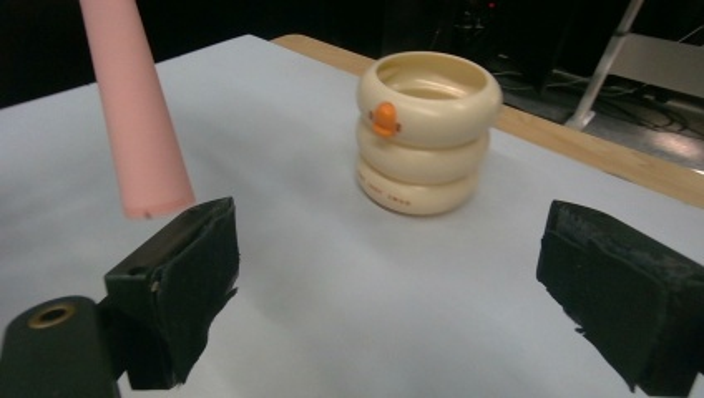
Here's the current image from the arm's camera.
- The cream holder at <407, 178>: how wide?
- 0.093 m
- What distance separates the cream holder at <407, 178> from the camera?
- 0.259 m
